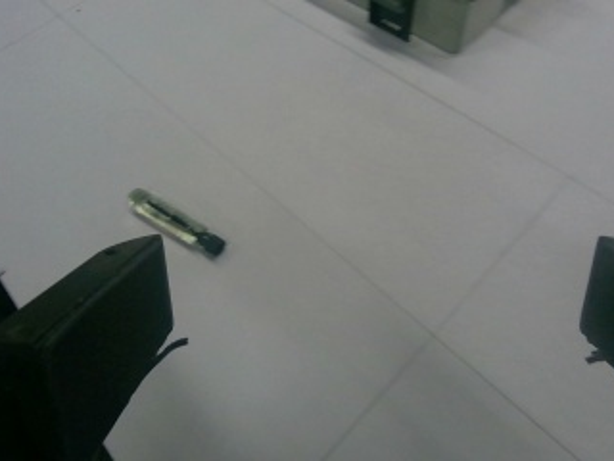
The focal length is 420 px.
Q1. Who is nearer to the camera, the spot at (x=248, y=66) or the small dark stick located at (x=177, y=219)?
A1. the small dark stick located at (x=177, y=219)

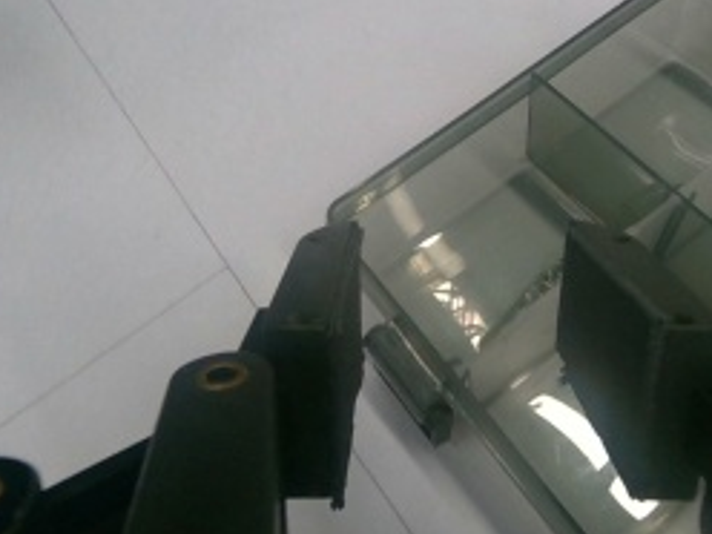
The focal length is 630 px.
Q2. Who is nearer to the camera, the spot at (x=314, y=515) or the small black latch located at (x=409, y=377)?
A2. the small black latch located at (x=409, y=377)

